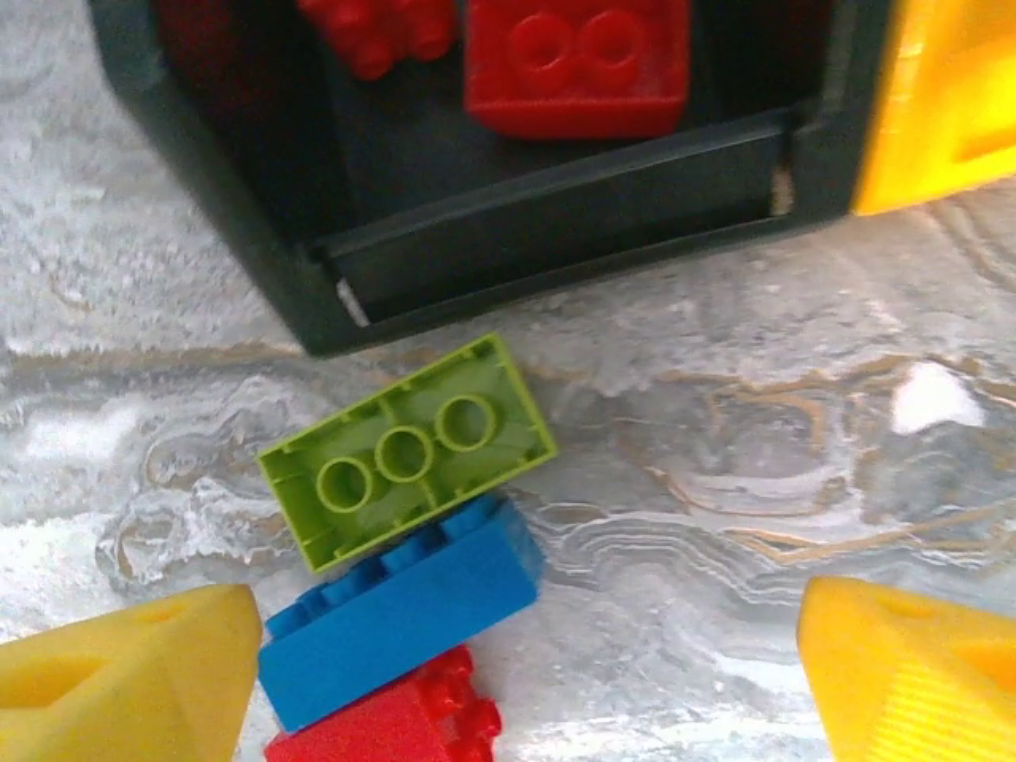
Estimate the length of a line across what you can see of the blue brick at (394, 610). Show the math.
True size ≈ 2.7 cm
Edges: (366, 558), (424, 663)
Size in the image = √((424 − 366)² + (663 − 558)²) = 120 px
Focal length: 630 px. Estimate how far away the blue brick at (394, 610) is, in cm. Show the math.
Distance from the camera = focal length × true size / size in the image = 630 × 2.7 / 120 = 14.2 cm
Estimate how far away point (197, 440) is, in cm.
17.2
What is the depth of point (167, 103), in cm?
9.4
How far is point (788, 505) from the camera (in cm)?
15.7
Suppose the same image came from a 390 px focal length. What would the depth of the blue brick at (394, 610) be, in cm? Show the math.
Distance from the camera = focal length × true size / size in the image = 390 × 2.7 / 120 = 8.8 cm
